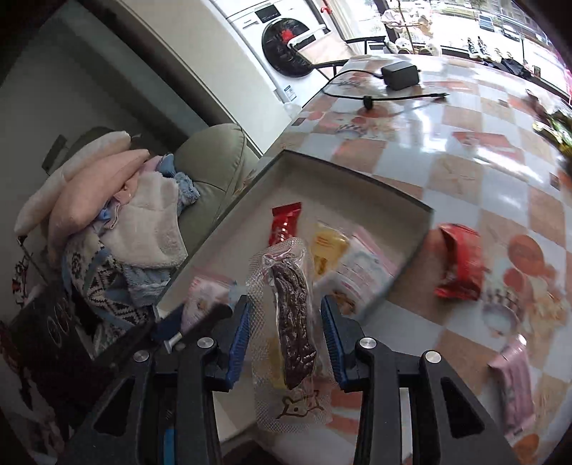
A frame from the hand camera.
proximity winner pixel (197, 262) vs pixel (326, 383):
pixel (326, 383)
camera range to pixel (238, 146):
62 centimetres
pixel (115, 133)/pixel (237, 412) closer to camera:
pixel (237, 412)
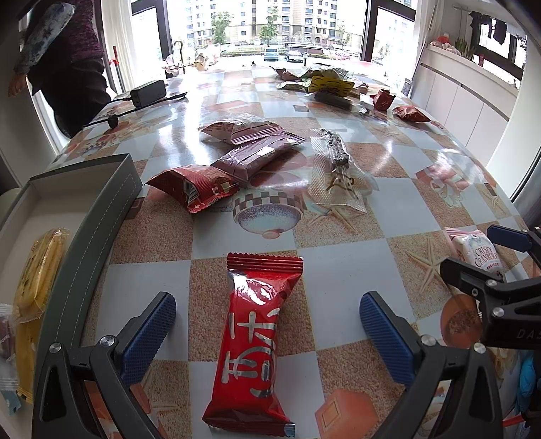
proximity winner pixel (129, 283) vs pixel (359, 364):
pixel (359, 364)
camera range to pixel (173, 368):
8 centimetres
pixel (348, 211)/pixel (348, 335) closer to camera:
pixel (348, 335)
